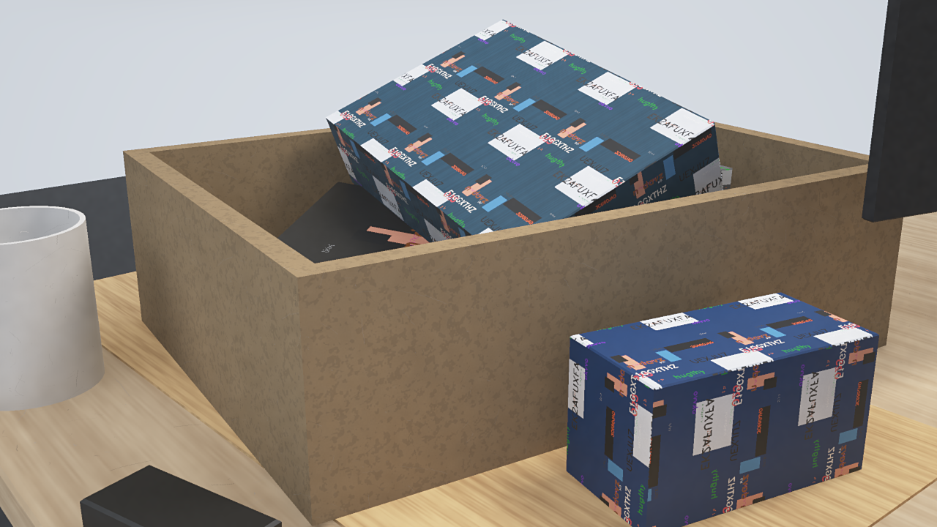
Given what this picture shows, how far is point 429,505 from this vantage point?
48.1cm

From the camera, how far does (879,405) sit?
58.2 centimetres

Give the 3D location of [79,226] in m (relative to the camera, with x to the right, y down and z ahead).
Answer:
(-0.224, -0.021, 0.587)

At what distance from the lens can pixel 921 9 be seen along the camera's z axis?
1.673 feet

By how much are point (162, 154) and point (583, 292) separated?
0.316 meters

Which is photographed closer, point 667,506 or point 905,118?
point 667,506

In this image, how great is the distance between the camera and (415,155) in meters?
0.632

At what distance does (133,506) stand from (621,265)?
25.9 cm

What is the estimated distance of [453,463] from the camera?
49.8 cm

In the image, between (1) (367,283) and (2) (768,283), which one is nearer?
(1) (367,283)

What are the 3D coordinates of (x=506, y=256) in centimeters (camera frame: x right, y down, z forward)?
(1.8, -0.3, 48.1)

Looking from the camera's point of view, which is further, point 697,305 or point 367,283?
point 697,305

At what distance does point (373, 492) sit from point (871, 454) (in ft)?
0.843

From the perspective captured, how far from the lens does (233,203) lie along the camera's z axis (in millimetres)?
706

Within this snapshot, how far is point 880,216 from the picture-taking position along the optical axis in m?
0.539

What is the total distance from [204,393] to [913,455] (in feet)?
1.275

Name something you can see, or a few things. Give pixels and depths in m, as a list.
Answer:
- mug (46, 308): 0.573 m

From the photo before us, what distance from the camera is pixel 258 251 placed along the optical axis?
465 millimetres
